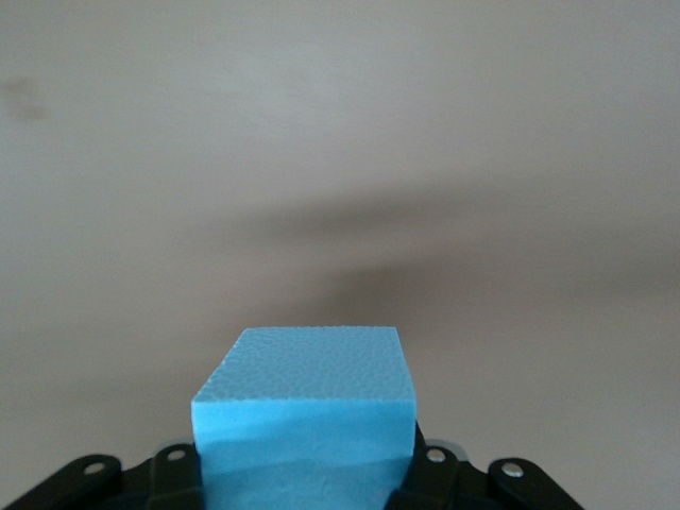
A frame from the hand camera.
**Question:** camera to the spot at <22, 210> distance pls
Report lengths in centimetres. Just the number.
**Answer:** 31.4

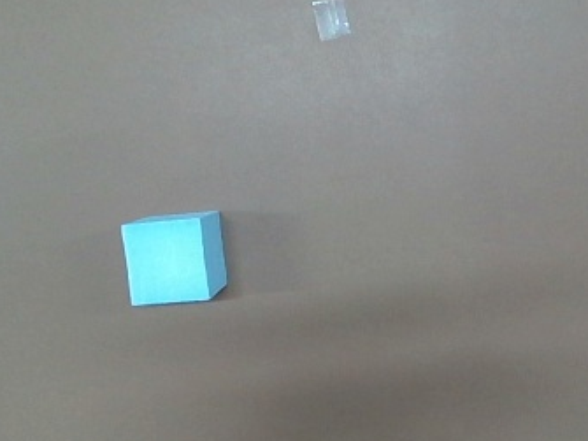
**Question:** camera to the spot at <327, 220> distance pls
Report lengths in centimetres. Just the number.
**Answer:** 54.8

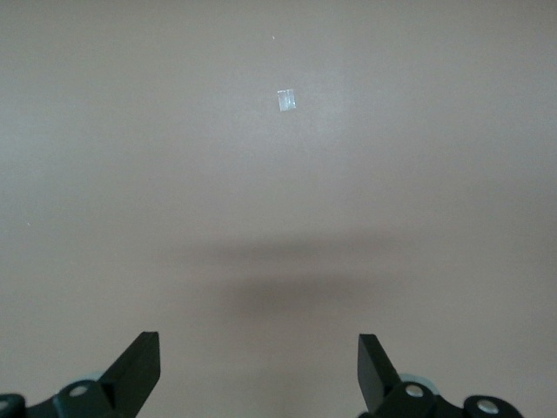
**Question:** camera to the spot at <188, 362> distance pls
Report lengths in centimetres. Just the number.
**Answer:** 58.8

